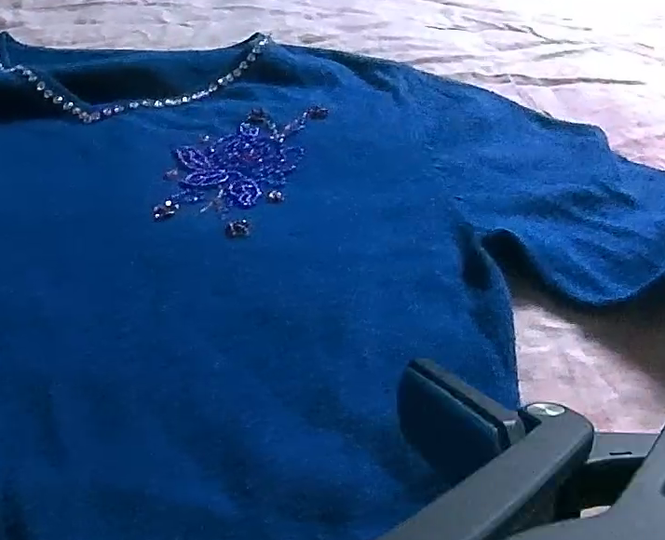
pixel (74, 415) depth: 199 mm
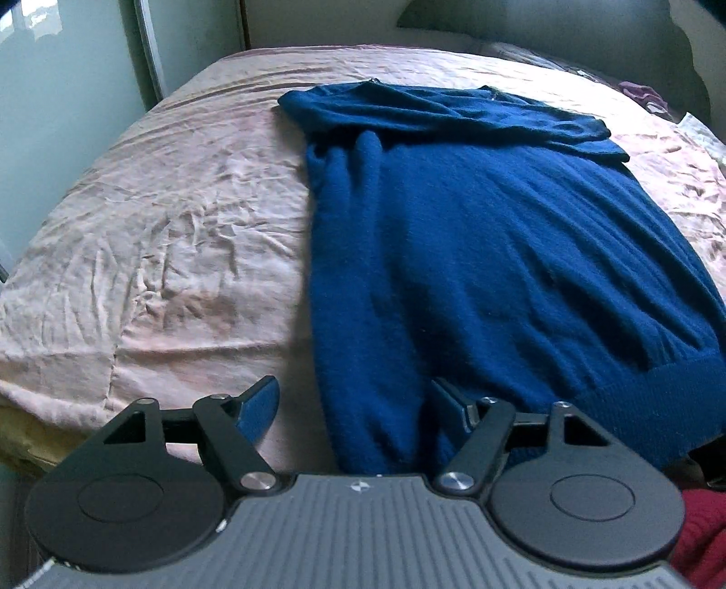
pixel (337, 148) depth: 276 mm
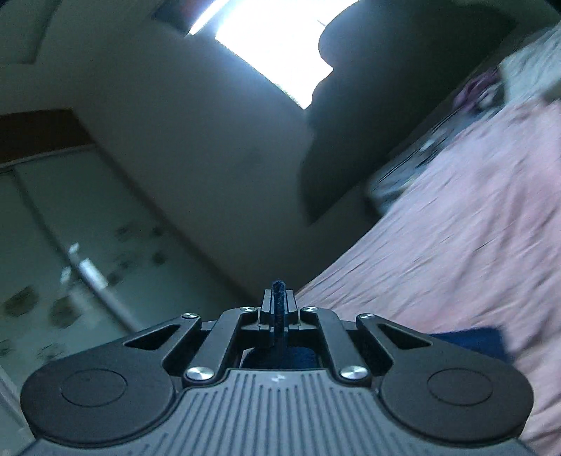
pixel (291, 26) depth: 1220 mm
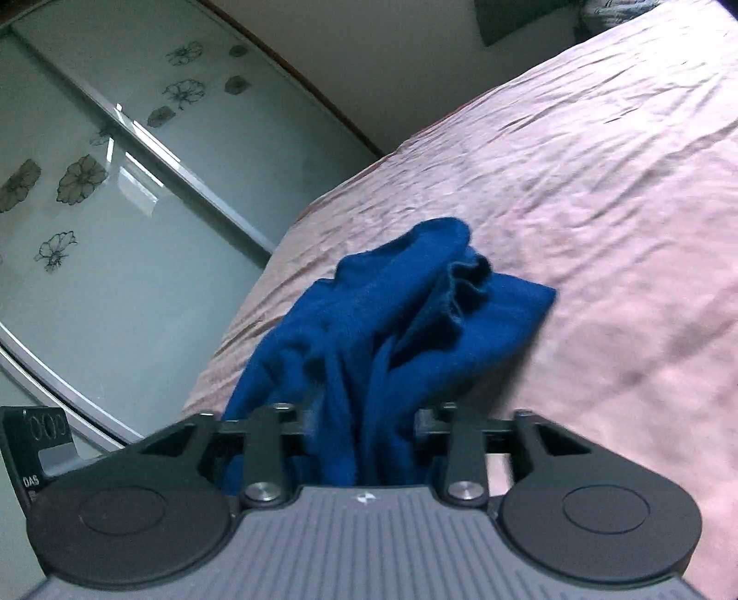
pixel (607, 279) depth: 138 mm
